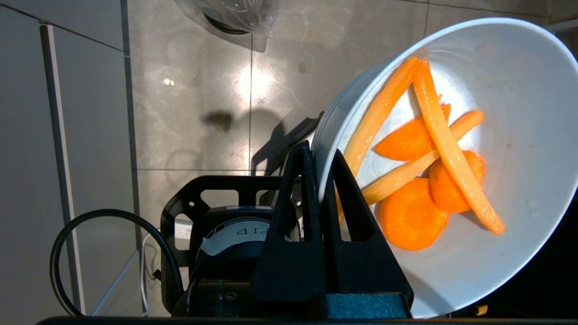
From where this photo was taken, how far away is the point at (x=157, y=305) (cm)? 109.5
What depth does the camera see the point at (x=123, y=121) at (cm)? 81.0
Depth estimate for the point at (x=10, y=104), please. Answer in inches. 16.2
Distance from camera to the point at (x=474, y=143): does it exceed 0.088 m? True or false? True.
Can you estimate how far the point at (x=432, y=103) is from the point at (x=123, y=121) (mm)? 843
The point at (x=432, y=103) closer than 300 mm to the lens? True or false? True.
